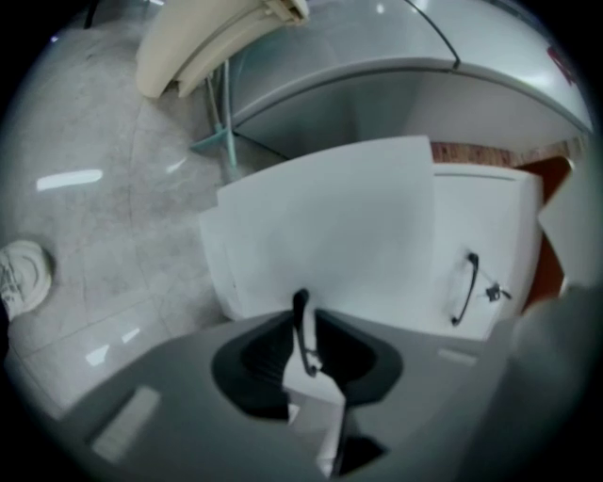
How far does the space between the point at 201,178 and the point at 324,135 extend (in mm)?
474

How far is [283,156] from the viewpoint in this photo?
26.08 inches

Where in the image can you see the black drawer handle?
(301, 325)

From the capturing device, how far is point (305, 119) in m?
0.375

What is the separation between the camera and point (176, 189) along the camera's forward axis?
27.8cm

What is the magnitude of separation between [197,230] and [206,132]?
304 millimetres

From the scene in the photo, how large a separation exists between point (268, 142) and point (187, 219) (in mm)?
431

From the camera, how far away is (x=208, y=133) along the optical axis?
0.327 meters

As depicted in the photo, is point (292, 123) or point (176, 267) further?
point (292, 123)

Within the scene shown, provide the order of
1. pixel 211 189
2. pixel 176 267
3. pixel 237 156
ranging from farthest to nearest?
pixel 237 156, pixel 211 189, pixel 176 267

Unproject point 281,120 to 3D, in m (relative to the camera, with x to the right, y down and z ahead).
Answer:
(-0.068, -0.388, 0.369)

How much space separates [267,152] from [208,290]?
0.595m

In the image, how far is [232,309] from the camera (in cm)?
35.3

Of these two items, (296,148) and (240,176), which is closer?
(240,176)

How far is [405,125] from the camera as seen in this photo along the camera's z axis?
369 mm

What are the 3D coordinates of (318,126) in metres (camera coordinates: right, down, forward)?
(0.058, -0.410, 0.423)

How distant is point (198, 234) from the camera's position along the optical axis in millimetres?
340

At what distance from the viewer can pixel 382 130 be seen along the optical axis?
0.430 metres
